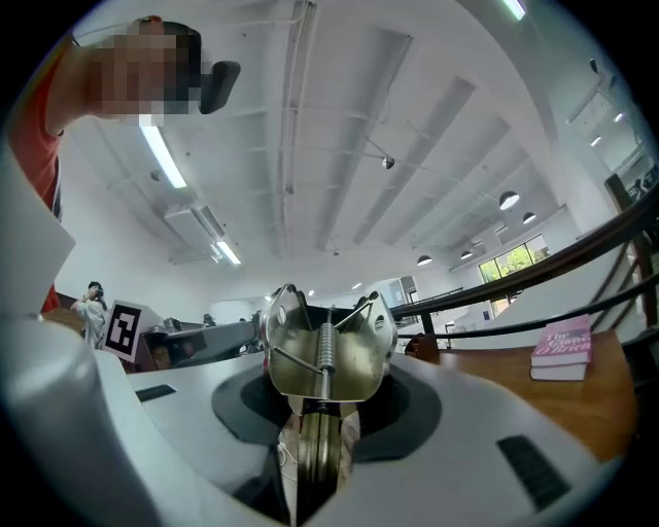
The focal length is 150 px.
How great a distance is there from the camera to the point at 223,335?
14.9 cm

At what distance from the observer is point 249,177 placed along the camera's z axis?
2.28 metres

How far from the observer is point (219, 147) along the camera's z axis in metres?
1.65

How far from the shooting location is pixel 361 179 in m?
3.10

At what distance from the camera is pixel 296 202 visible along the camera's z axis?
3170 millimetres

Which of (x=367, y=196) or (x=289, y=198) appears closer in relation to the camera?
(x=289, y=198)

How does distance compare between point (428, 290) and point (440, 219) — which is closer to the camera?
point (440, 219)

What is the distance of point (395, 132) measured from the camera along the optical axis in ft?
7.06

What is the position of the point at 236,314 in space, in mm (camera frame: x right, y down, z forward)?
(-2870, 1501, 4198)

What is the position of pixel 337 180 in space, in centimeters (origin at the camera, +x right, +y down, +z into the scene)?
(14.5, -176.1, 297.0)

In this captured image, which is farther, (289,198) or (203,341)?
(289,198)

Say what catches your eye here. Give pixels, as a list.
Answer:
- table (515, 383)

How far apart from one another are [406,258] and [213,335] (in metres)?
6.49

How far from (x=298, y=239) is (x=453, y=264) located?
677.9 centimetres

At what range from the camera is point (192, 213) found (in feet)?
5.99

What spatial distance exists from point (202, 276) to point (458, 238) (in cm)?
944.0

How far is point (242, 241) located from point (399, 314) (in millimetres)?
3973

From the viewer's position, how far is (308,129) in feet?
6.20
